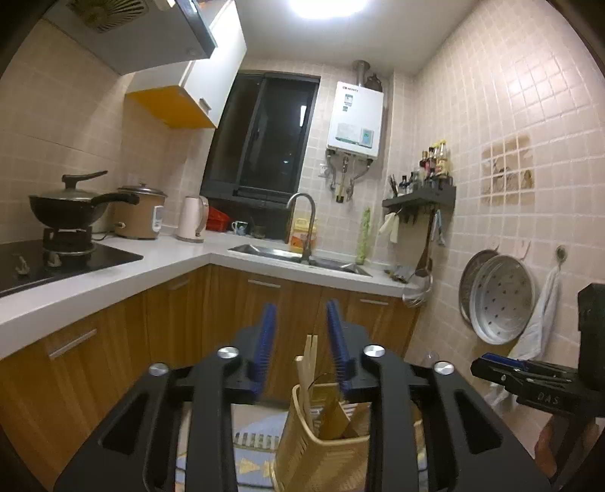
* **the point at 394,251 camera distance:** 1.42m
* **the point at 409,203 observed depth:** 1.07m
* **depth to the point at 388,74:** 1.40m
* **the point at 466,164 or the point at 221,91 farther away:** The point at 221,91
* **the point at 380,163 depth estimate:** 1.50m
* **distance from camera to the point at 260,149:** 1.57m
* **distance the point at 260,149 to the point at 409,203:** 1.11m
